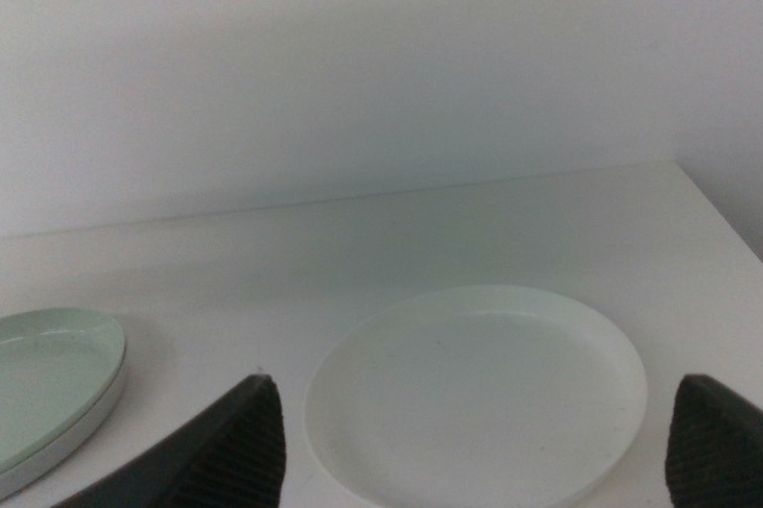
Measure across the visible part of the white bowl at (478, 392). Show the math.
Actual span ≈ 18.2 cm
Opposite edges: (307, 396), (647, 396)
Apparent span = 647 - 307 = 340 px
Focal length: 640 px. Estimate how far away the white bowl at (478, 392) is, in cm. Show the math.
Distance from the camera = focal length · actual span / apparent span = 640 · 18.2 / 340 = 34.3 cm
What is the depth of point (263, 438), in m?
0.107
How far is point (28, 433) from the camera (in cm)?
38.4
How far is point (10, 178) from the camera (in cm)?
64.7
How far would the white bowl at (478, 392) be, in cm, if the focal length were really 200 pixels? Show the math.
Distance from the camera = focal length · actual span / apparent span = 200 · 18.2 / 340 = 10.7 cm
